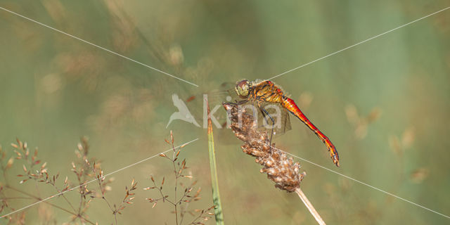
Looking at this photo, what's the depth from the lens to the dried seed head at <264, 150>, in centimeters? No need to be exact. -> 10
